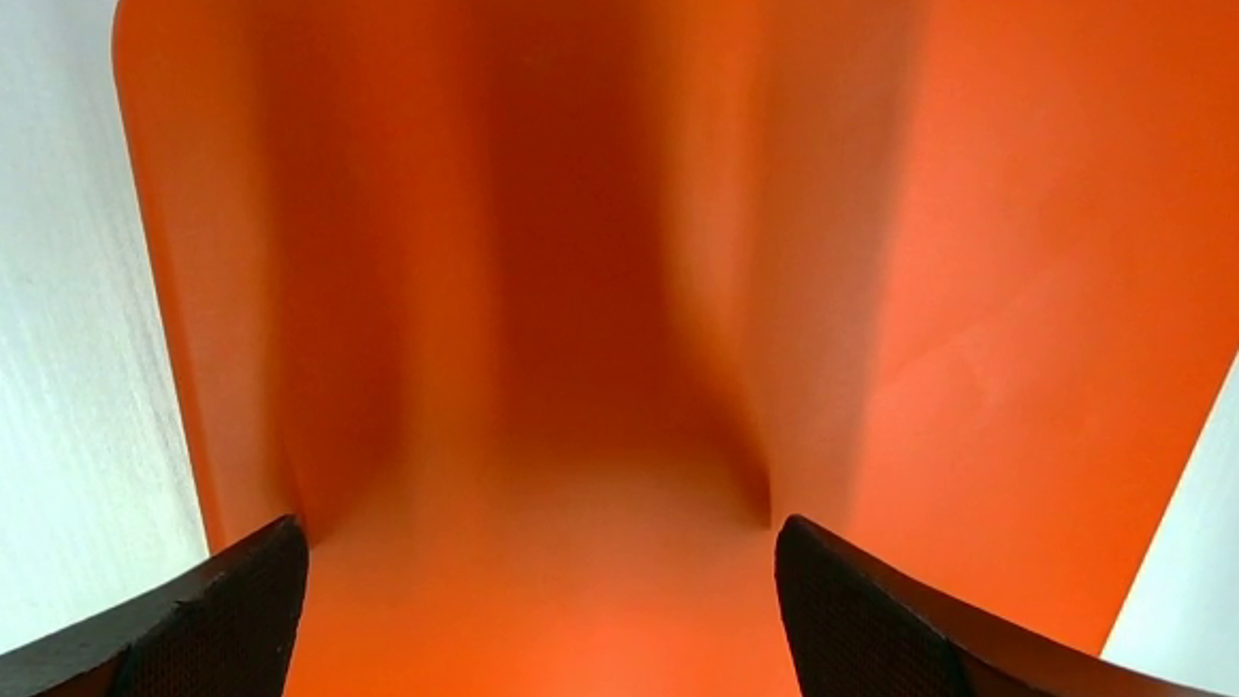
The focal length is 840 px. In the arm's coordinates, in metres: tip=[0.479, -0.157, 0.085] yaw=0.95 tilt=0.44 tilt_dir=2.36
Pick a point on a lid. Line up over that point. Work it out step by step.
Lid: at (600, 301)
Where the gripper would land: (538, 521)
Offset right in the image ≈ 0.011 m
Offset up in the image ≈ 0.042 m
Image right, in the arm's axes = (cos(yaw), sin(yaw)) = (cos(0.95), sin(0.95)) = (0.582, 0.813)
Image up, in the arm's axes = (-sin(yaw), cos(yaw)) = (-0.813, 0.582)
Move = offset right × image right + offset up × image up = 0.011 × (0.582, 0.813) + 0.042 × (-0.813, 0.582) = (-0.028, 0.033) m
Goal = tip + move = (0.479, -0.157) + (-0.028, 0.033) = (0.451, -0.124) m
Distance to move = √((-0.028)² + 0.033²) = 0.043 m
Lined up to begin with (within 0.02 m)? 0.043 ≥ 0.02, so no
